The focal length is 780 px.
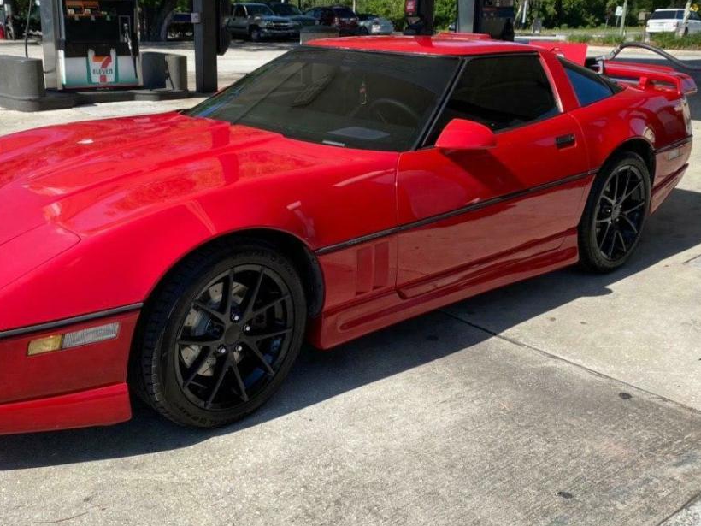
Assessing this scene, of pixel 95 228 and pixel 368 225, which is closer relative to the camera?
pixel 95 228

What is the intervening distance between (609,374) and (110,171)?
7.57ft

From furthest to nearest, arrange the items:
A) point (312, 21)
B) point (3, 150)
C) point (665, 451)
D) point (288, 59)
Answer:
1. point (312, 21)
2. point (288, 59)
3. point (3, 150)
4. point (665, 451)

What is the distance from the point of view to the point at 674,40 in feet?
95.0

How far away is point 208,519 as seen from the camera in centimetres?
244

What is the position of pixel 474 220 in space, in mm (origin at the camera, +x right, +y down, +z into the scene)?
(570, -199, 3655)

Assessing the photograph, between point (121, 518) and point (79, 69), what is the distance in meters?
10.2

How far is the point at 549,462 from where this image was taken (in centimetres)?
285

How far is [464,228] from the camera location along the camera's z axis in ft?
11.8

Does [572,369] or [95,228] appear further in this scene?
[572,369]

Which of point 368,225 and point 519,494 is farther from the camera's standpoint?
point 368,225

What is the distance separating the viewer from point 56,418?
8.25 feet

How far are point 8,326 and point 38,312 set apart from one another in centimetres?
9

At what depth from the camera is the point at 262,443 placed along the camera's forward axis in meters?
2.87

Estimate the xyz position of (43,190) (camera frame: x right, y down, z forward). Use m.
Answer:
(-1.17, -0.28, 2.89)

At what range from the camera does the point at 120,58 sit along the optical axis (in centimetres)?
1173

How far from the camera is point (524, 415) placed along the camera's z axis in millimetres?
3159

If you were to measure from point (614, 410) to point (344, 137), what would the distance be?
160cm

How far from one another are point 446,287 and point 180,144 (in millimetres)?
1374

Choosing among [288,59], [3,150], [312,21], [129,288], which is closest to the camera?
[129,288]

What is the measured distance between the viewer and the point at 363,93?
383cm

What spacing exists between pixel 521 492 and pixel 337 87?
7.01 ft

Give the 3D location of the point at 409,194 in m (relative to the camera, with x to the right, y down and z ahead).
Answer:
(0.25, -0.29, 3.35)
